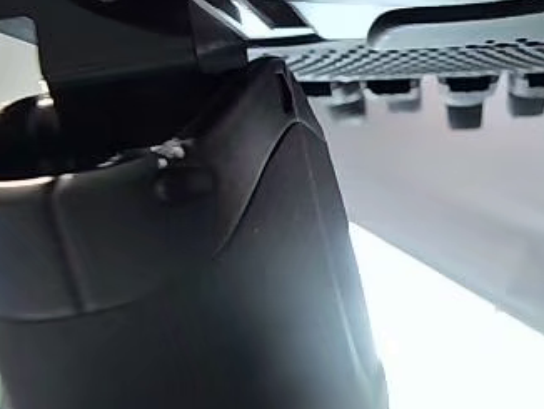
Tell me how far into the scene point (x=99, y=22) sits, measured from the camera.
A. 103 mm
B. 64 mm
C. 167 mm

B

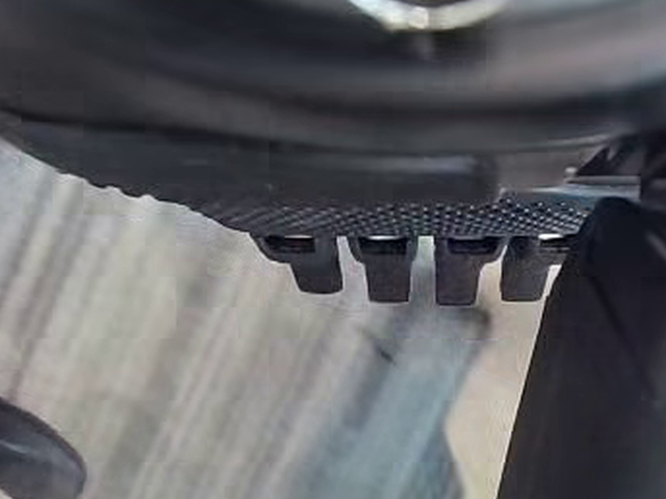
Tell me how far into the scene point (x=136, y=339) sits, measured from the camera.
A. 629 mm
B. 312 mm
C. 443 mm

A

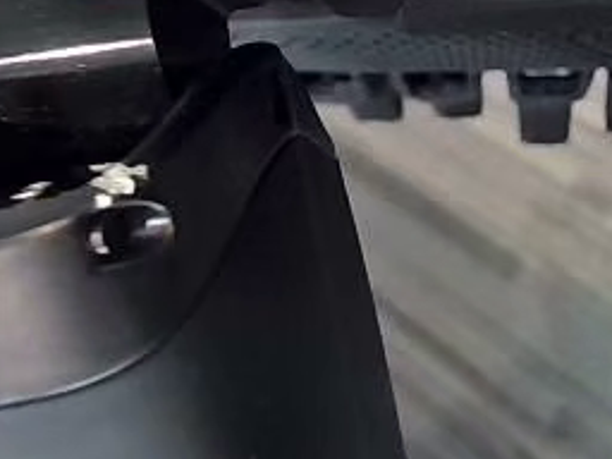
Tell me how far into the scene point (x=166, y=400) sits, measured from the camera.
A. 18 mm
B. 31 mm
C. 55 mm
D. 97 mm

C

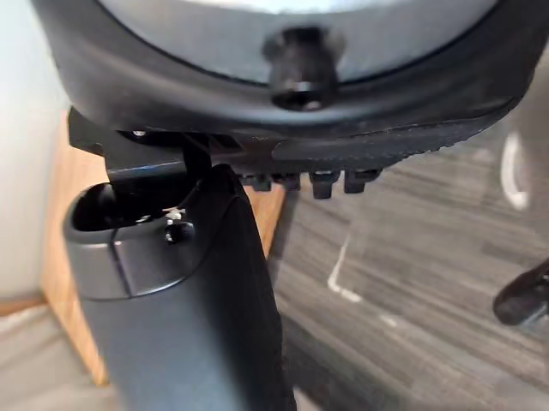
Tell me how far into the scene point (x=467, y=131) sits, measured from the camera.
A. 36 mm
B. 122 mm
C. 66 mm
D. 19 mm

C

